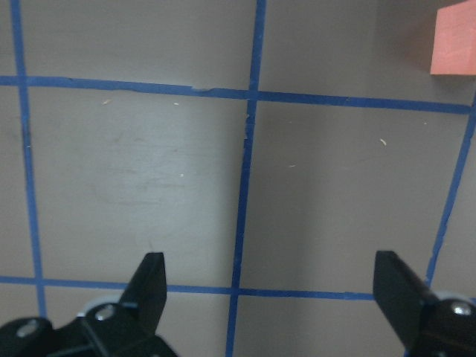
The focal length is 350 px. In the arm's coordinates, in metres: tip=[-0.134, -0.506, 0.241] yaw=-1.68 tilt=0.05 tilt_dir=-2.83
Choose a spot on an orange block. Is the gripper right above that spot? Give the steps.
Orange block: at (455, 31)
Going straight down, the gripper lands at: (254, 159)
Offset right in the picture ≈ 0.184 m
Offset up in the picture ≈ 0.125 m
Picture right, in the arm's axes = (cos(yaw), sin(yaw)) = (cos(-1.68), sin(-1.68)) = (-0.109, -0.994)
Picture up, in the arm's axes = (-sin(yaw), cos(yaw)) = (0.994, -0.109)
Move = offset right * picture right + offset up * picture up = 0.184 * (-0.109, -0.994) + 0.125 * (0.994, -0.109) = (0.104, -0.197) m
Target = tip + move = (-0.134, -0.506) + (0.104, -0.197) = (-0.030, -0.703) m
Length of the move = sqrt(0.104^2 + (-0.197)^2) = 0.223 m
Lined up (within 0.02 m)? 0.223 >= 0.02, so no
